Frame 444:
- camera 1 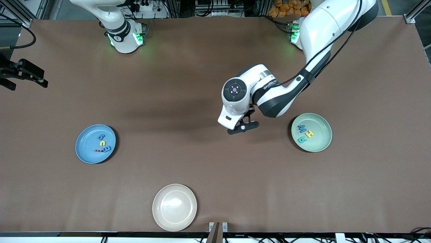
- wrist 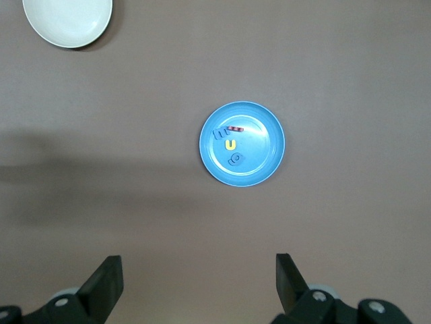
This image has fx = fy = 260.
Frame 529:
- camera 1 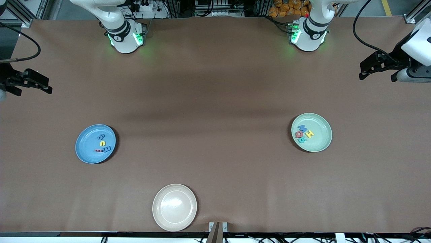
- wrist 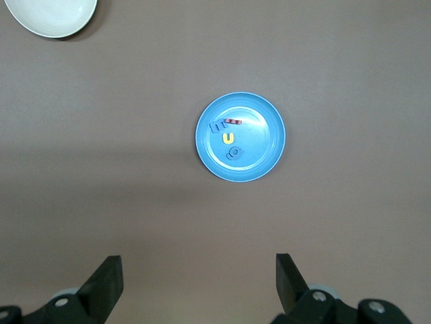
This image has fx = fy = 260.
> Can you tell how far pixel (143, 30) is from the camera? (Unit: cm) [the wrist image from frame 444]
About 60 centimetres
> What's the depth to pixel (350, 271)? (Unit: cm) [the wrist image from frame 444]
About 66 centimetres
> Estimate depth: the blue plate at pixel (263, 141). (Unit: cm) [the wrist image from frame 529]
About 59 centimetres
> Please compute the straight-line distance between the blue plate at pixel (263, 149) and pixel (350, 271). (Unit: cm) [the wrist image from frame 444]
About 39 centimetres
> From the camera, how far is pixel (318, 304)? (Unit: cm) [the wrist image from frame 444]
About 10 centimetres
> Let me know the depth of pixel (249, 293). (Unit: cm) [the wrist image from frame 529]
About 66 centimetres
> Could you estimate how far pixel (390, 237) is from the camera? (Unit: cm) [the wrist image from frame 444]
About 65 centimetres
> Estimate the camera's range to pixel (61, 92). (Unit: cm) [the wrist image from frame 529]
About 59 centimetres
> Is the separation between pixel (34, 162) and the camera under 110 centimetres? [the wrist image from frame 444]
Yep
